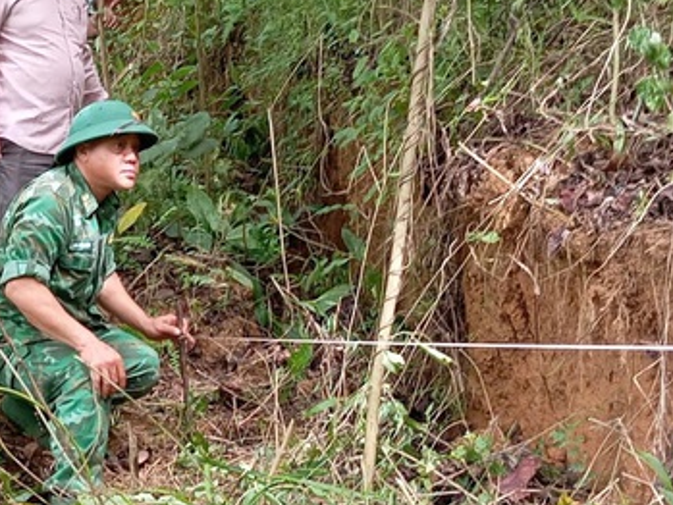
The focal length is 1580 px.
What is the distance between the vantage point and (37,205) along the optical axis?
4.64m

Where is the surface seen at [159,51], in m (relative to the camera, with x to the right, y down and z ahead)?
(-0.76, -0.86, 6.75)

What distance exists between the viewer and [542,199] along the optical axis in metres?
5.02

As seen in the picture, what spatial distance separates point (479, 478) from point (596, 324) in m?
0.62

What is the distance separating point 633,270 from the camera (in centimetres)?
474

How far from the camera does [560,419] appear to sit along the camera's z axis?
5.05m

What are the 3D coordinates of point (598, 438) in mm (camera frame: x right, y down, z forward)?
(805, 571, 4887)

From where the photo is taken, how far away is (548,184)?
198 inches

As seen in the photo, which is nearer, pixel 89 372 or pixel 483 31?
pixel 89 372

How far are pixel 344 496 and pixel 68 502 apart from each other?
2.83ft

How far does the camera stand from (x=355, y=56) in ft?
20.3

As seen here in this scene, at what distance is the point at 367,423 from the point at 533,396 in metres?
0.77

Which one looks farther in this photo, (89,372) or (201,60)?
(201,60)

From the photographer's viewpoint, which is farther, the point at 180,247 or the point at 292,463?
the point at 180,247

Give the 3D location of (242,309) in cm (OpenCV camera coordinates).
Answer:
(-36, 22, 603)

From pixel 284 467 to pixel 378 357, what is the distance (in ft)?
1.49

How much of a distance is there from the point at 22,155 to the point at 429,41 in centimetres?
154

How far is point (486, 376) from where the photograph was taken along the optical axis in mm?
5349

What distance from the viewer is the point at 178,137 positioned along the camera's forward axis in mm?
6040

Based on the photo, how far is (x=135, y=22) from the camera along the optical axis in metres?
7.02

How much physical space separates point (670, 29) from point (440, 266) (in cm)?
109
